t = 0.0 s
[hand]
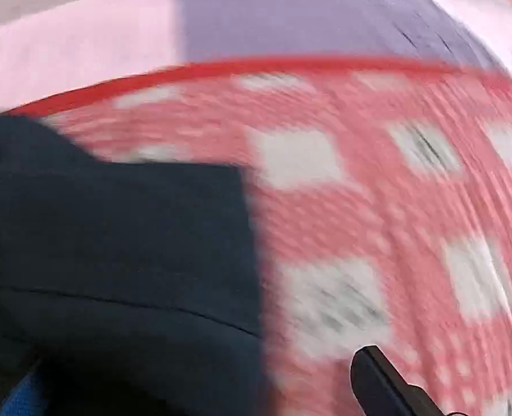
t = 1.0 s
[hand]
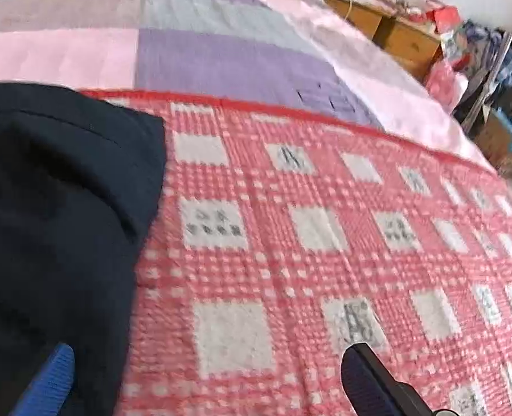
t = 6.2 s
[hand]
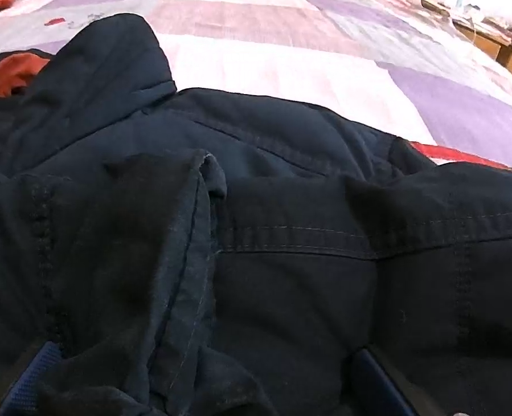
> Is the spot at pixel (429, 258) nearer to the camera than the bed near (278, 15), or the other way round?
the spot at pixel (429, 258)
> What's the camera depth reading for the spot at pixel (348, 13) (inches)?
around 26.9 inches
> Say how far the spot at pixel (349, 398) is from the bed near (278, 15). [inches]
around 23.5 inches
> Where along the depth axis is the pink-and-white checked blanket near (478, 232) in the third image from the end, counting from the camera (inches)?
around 5.8 inches
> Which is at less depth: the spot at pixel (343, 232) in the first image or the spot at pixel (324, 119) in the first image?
the spot at pixel (343, 232) in the first image
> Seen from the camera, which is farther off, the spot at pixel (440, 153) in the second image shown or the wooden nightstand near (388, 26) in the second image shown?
the wooden nightstand near (388, 26) in the second image shown
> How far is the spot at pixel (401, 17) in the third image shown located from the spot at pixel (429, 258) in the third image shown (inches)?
around 39.5 inches
